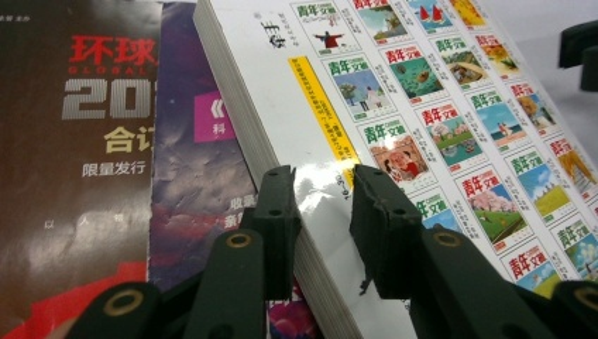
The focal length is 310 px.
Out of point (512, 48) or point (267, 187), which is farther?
point (512, 48)

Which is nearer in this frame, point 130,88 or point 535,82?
point 130,88

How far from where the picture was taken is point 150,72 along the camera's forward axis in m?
0.16

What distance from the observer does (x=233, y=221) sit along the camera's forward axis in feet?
0.42

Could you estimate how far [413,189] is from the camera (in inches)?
4.84

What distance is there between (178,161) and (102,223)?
43 mm

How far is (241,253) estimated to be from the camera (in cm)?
6.5

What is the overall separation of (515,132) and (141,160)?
0.644ft

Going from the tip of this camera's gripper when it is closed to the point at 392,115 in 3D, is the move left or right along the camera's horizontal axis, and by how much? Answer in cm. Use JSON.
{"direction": "right", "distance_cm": 3.4}

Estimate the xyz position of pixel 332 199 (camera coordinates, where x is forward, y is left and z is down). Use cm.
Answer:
(10.2, -1.1, 1.0)

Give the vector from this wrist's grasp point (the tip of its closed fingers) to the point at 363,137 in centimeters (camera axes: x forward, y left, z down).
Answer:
(1.2, -1.7, -2.1)

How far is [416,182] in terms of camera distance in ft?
0.41

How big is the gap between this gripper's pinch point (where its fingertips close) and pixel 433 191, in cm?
4.9

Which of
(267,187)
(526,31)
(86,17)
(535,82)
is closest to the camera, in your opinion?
(267,187)

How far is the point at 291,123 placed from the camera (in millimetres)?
113

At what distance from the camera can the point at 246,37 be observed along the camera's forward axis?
0.415ft

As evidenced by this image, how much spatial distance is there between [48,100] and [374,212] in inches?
6.29

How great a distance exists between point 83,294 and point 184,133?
7.5 centimetres

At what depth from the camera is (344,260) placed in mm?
95

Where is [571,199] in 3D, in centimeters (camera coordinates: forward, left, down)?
(16.2, -14.6, 1.6)

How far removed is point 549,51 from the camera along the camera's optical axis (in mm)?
251

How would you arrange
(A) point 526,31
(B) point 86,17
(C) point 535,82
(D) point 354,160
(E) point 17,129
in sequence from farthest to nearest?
(A) point 526,31, (C) point 535,82, (B) point 86,17, (E) point 17,129, (D) point 354,160

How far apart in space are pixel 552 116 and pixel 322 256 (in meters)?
0.18

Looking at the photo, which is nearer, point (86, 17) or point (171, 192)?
point (171, 192)

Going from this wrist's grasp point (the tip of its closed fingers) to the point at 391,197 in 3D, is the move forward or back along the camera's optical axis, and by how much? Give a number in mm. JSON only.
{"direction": "back", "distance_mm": 33}

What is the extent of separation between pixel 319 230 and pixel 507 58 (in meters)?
0.18

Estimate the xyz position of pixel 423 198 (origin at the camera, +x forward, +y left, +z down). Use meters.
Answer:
(0.123, -0.051, 0.011)
